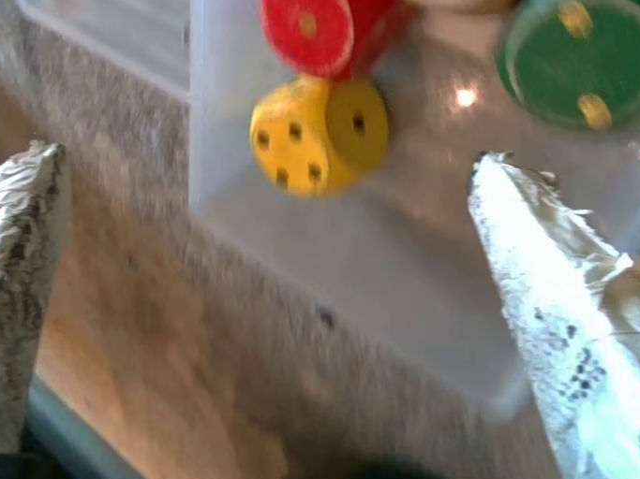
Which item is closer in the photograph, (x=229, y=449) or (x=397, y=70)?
(x=397, y=70)

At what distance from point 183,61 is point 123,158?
14.6 centimetres

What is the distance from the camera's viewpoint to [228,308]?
1.734ft

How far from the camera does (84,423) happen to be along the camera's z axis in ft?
3.17

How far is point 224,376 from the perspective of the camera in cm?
59.8

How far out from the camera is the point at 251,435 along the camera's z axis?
0.63 metres

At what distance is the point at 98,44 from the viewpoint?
44.2 cm

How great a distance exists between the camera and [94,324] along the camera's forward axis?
29.25 inches

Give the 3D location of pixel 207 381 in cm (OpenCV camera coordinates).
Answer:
(-11.8, 14.8, 62.7)

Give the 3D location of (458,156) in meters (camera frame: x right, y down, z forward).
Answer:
(0.068, -0.042, 0.319)

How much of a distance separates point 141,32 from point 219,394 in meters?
0.38

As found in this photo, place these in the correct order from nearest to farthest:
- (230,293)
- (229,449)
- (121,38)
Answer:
1. (121,38)
2. (230,293)
3. (229,449)

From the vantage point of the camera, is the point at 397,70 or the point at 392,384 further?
the point at 392,384

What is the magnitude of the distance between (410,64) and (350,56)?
0.187ft

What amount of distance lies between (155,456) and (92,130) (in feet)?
1.75

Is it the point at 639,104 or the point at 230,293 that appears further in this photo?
the point at 230,293

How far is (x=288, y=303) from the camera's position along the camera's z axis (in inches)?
18.55

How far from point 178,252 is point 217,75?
0.20m

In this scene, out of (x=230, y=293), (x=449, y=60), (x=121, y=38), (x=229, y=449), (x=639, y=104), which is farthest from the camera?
(x=229, y=449)

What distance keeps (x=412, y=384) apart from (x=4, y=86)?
483mm

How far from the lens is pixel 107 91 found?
468 mm

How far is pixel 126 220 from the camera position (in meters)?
0.56

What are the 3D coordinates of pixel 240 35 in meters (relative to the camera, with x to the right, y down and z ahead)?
(-0.048, -0.123, 0.355)
